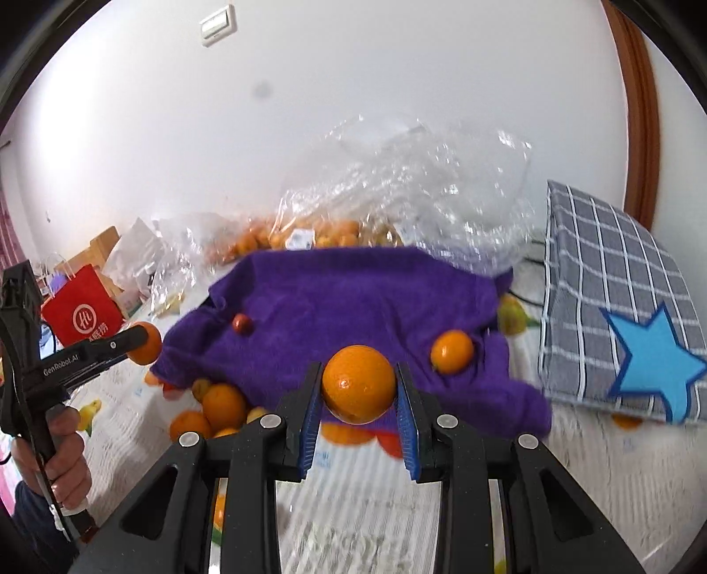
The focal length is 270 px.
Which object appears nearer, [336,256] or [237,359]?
[237,359]

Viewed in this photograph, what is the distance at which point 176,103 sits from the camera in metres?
0.40

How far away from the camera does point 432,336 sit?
0.805ft

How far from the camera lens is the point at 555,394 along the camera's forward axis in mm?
157

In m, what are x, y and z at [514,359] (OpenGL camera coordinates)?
(0.141, -0.053, -0.214)

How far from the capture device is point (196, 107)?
40.8 centimetres

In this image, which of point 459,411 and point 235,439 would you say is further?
point 459,411

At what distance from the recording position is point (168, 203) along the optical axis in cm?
57.9

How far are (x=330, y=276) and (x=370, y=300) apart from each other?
80 mm

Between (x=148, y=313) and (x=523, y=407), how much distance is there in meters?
0.54

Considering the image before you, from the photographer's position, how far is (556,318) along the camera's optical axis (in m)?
0.21

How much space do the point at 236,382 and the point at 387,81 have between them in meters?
0.48

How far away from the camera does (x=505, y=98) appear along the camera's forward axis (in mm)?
309

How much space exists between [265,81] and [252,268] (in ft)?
1.21

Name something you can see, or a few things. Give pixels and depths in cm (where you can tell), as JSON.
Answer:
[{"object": "small dark red fruit", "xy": [242, 326], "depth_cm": 28.2}, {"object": "grey checked cushion", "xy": [618, 281]}]

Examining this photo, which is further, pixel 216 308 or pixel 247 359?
pixel 216 308

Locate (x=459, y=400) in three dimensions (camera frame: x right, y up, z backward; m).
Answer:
(0.063, -0.062, -0.154)

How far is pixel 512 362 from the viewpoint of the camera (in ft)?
0.69
